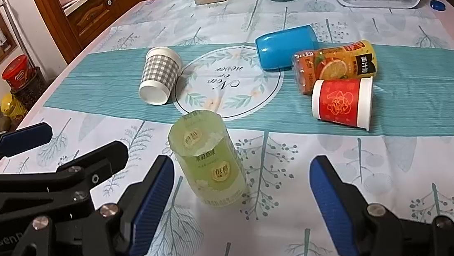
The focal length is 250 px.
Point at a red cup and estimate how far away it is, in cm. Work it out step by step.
Location: (338, 101)
Edges: (340, 123), (343, 79)
Size in pixels = √((343 - 340)² + (123 - 79)²) = 44 px
True size ≈ 5.5 cm
Distance = focal length · true size / size in pixels = 250 · 5.5 / 44 = 31.2 cm
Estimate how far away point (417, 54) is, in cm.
40.3
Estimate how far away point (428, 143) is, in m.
0.269
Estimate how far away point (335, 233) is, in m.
0.084
